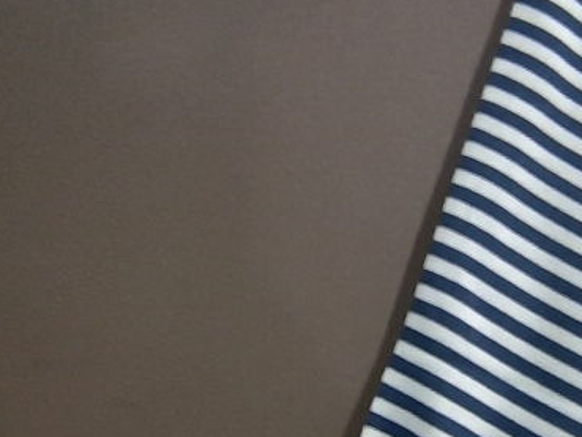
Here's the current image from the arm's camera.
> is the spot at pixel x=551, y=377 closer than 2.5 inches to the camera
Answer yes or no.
No.
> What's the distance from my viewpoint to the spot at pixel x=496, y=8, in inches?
6.3 inches.
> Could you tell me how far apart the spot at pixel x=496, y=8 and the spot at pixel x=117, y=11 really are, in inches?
3.3 inches.
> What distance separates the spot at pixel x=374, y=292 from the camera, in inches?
6.1 inches.
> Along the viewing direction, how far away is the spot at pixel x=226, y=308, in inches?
6.2 inches.
